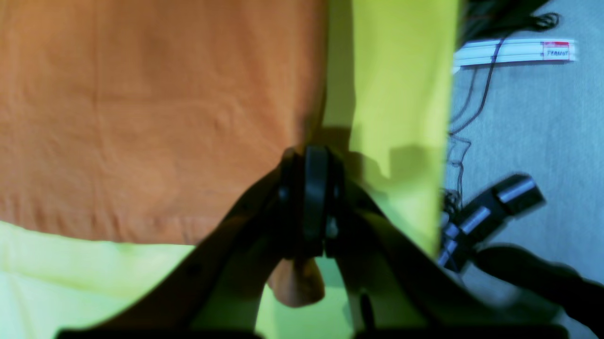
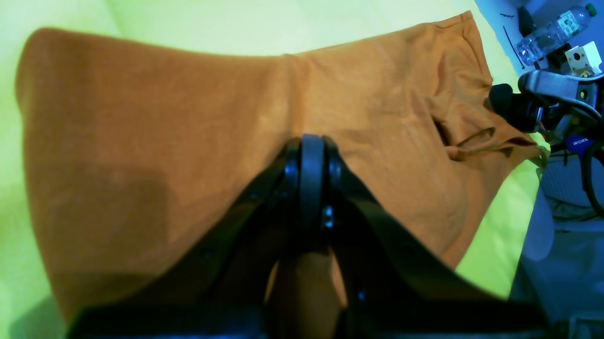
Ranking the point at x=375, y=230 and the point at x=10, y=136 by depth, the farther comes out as the point at x=10, y=136.
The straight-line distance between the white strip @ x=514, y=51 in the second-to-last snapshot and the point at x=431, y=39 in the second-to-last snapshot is 83.5cm.
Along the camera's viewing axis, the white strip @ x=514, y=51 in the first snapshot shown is 73.4cm out.
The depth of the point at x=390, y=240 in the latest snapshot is 6.6cm.
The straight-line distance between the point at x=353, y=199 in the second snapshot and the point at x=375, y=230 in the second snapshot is 1.7cm.
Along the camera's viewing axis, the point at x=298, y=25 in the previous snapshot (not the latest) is 15.3cm out.
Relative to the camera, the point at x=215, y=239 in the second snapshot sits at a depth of 6.7cm.
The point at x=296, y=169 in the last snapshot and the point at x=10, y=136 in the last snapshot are 11.0cm apart.
